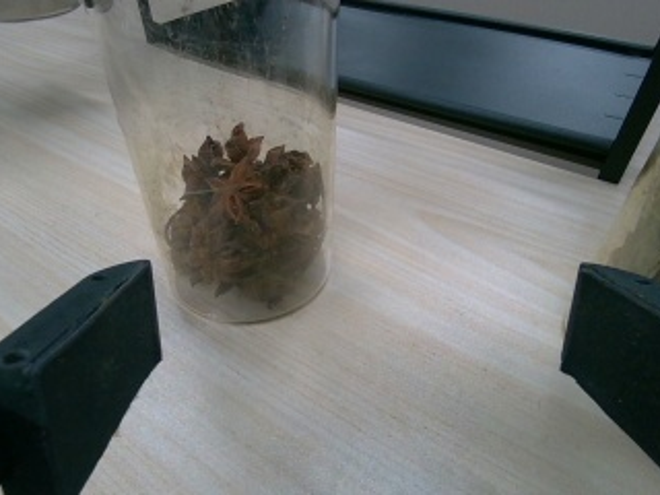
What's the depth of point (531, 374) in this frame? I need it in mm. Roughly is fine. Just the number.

147

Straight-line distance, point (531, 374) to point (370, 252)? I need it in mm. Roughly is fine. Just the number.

75

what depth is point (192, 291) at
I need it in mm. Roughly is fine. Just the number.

155

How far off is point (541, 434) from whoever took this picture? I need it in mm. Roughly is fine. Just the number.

132

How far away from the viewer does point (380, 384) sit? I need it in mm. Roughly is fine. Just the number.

143

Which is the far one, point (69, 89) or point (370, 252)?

point (69, 89)

